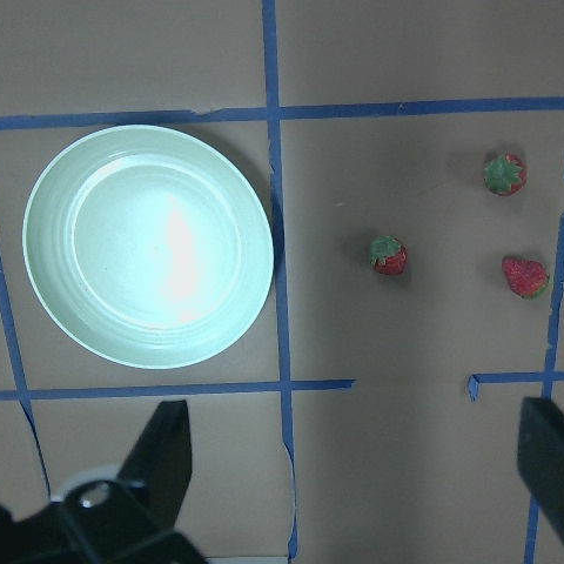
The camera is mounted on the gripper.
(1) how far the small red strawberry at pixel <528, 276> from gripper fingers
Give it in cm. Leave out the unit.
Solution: 33.4
